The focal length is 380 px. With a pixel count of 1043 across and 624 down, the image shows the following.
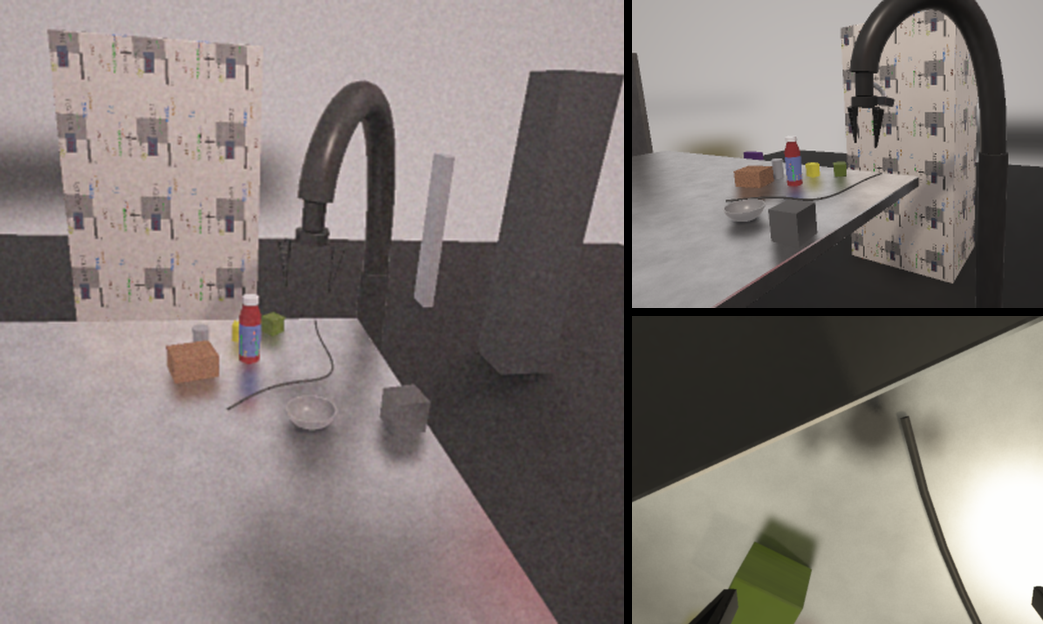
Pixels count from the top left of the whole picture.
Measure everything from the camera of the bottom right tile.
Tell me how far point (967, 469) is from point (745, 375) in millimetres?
972

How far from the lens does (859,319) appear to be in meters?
1.010

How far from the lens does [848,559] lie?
0.221 meters

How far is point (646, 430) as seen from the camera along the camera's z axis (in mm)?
1140

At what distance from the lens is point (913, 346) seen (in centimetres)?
102.2

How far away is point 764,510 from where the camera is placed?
8.46 inches

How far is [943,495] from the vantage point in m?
0.206

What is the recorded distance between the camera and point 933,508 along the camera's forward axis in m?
0.204

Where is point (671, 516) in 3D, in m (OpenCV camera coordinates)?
(-0.095, 0.026, 0.219)

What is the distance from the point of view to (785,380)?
3.513 ft

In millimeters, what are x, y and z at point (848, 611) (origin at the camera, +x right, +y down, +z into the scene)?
(7, 85, 231)

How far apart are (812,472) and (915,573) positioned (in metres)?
0.085

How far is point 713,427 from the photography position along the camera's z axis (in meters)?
1.124

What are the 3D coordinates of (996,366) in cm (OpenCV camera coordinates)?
(7.9, -5.2, 18.4)
